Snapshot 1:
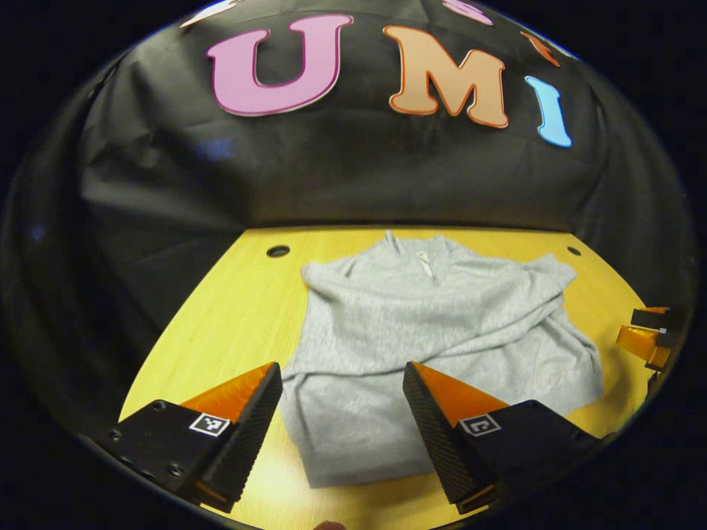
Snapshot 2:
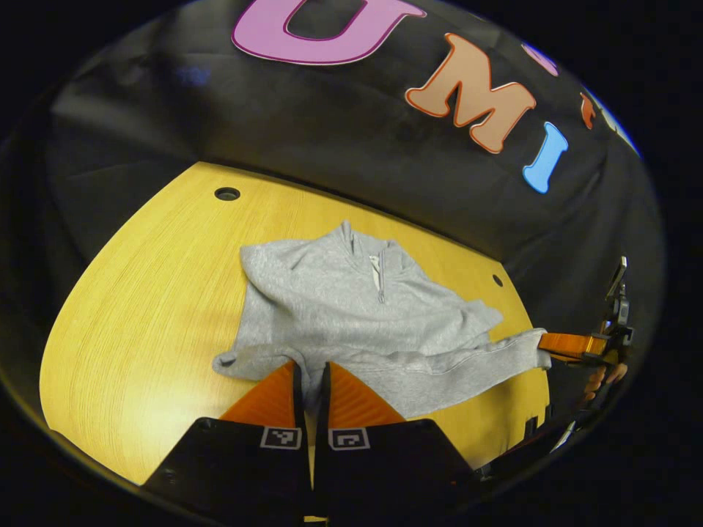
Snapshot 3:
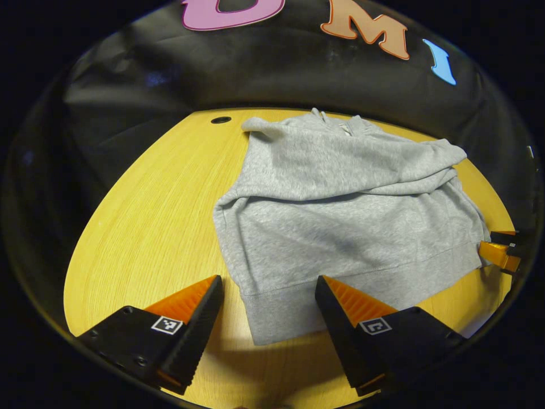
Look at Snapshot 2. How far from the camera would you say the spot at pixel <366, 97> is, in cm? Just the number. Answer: 30.3
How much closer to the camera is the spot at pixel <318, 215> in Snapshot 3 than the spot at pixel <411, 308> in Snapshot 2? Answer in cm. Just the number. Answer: 18.1
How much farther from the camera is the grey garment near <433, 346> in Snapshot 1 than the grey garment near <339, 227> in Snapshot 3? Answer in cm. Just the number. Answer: 6.4
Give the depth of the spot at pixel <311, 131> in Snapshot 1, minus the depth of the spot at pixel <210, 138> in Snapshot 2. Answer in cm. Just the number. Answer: 7.9
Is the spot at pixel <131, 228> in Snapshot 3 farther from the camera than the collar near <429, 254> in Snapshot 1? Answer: No.
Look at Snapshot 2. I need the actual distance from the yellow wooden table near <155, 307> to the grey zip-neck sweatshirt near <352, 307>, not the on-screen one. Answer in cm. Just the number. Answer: 26.5
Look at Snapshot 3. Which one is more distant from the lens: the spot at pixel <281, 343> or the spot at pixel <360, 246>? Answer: spot at pixel <360, 246>
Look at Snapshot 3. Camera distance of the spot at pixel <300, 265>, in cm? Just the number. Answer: 14.9
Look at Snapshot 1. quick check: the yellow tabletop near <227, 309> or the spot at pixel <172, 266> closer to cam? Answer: yellow tabletop near <227, 309>
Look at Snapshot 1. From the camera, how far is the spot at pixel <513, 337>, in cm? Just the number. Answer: 23.8
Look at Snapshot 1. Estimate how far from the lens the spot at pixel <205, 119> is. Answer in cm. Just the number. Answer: 33.4
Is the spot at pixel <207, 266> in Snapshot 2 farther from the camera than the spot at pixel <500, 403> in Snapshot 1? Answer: Yes.
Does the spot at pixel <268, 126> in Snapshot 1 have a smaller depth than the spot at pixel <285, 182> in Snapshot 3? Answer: No.
